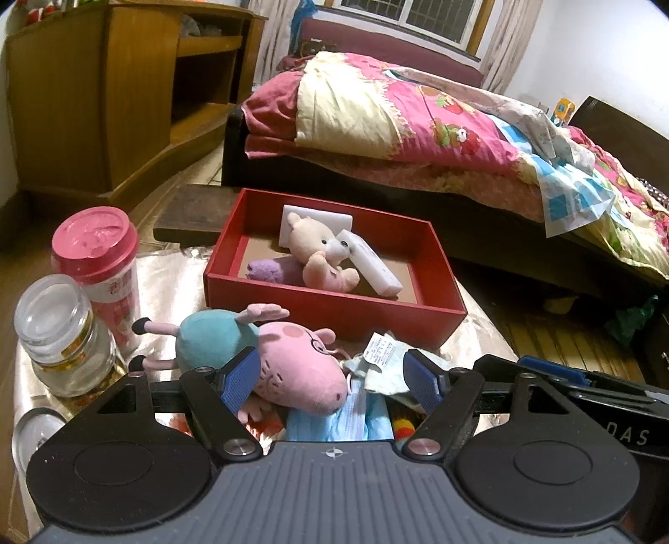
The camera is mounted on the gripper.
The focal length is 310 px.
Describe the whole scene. A black gripper reaches toward a shiny surface holding plush toys, jars and an open red box with more items inside. Behind it is a bed covered in colorful bedding, with a wooden cabinet to the left and a curtained window at the back.
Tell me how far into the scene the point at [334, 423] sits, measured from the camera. 26.7cm
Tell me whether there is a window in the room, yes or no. Yes, there is.
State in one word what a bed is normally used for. Sleeping
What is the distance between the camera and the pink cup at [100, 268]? 18.2cm
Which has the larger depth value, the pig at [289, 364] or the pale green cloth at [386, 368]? The pale green cloth
